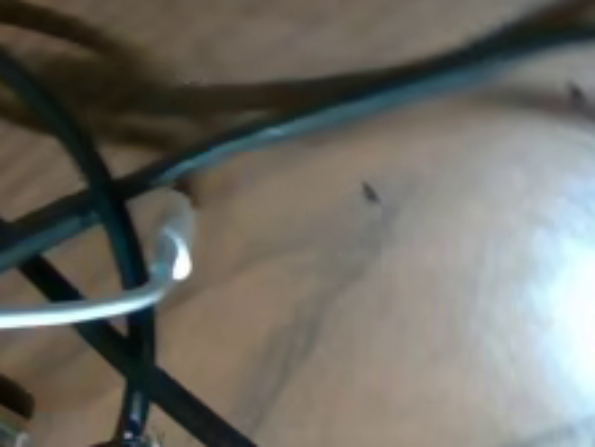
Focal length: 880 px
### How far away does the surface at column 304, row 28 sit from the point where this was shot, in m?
0.161 m

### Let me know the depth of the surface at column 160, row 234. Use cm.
18.9 cm

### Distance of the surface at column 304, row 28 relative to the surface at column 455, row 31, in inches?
1.1 in

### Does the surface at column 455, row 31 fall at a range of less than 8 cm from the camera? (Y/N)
N

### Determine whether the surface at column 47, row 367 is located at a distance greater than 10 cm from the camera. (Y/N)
Y

